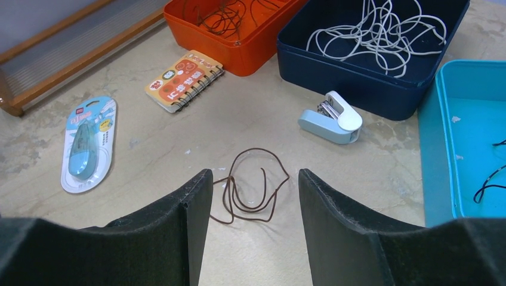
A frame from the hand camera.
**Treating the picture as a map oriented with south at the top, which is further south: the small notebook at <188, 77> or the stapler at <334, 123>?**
the small notebook

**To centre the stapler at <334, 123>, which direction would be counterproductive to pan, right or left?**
left

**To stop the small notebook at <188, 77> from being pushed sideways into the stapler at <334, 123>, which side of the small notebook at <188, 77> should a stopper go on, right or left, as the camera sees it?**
right

